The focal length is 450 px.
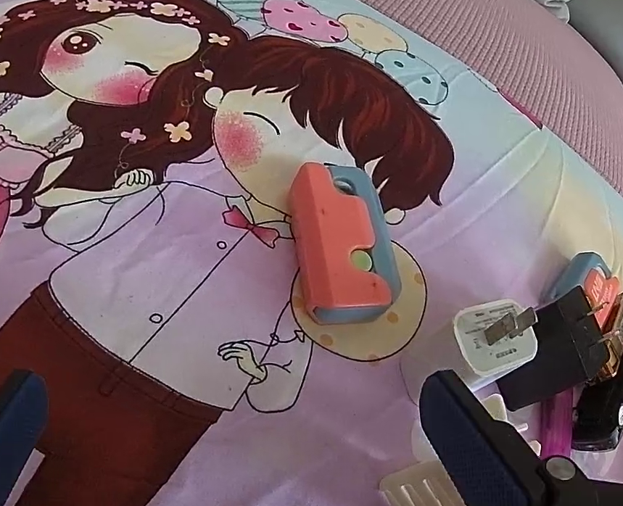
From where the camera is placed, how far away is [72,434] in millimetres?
122

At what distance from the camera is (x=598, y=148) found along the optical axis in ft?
1.282

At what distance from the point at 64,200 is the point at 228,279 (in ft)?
0.249

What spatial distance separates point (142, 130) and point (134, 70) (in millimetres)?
42

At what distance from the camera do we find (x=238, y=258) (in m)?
0.182

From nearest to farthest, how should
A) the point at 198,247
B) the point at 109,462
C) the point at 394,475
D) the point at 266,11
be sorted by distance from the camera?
1. the point at 109,462
2. the point at 394,475
3. the point at 198,247
4. the point at 266,11

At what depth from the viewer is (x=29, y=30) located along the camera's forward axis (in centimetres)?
19.7

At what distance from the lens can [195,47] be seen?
0.746 ft

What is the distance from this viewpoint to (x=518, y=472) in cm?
7.3

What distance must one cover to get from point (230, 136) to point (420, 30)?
26.8cm

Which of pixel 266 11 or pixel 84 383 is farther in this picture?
pixel 266 11

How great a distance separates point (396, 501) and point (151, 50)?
0.246 metres

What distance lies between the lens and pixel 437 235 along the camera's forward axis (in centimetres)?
22.2

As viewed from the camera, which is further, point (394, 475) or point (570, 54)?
point (570, 54)

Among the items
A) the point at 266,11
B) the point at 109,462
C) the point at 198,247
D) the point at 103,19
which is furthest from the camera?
the point at 266,11

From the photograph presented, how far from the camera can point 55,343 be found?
13.4cm

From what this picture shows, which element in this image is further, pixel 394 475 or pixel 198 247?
pixel 198 247

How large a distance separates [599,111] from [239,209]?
490 millimetres

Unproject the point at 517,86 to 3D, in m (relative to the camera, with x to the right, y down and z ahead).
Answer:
(0.206, -0.157, 0.380)

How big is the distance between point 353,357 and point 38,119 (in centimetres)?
18.0

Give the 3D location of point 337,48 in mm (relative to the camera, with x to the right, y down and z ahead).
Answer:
(22, -137, 278)

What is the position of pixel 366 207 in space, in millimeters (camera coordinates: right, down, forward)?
(25, -20, 196)

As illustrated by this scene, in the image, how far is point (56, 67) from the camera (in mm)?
193
